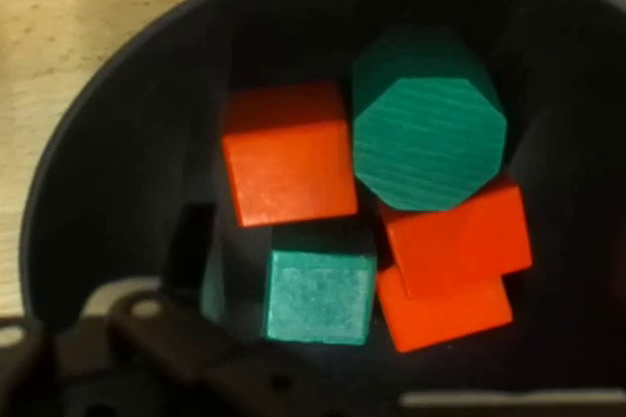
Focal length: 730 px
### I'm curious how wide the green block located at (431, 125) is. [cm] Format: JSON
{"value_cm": 3.5}

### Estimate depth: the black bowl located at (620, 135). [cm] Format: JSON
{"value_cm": 18.6}

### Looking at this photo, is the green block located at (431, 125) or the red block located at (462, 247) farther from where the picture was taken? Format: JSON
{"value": "red block"}

